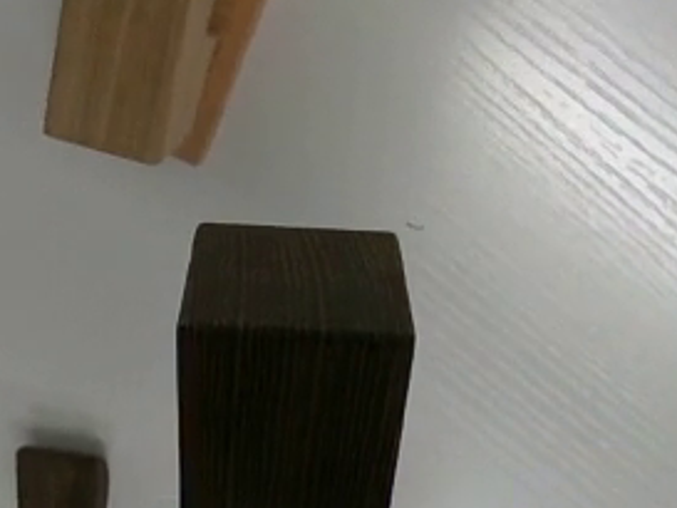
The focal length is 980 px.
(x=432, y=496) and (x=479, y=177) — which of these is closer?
(x=479, y=177)

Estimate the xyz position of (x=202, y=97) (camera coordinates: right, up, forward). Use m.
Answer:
(-0.041, 0.046, 0.301)

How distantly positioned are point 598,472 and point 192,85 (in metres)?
0.19

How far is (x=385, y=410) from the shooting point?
0.414 feet

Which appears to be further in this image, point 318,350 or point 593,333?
point 593,333

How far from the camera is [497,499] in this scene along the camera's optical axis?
1.126 ft

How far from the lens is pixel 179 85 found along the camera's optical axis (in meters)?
0.25

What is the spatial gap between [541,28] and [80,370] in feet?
0.62

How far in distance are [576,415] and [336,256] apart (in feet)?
0.71

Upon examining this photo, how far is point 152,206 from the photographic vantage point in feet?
1.06

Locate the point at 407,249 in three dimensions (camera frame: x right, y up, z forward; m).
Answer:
(0.022, 0.001, 0.321)

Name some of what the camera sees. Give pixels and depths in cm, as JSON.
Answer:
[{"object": "dark brown bar block", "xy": [293, 427], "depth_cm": 12.7}]

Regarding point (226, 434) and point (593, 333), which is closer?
point (226, 434)

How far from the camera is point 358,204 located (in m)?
0.32

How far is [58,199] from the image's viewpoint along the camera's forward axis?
1.067 ft

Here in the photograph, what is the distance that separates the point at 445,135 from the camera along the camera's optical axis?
0.31 m

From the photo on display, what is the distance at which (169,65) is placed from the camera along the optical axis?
9.42 inches
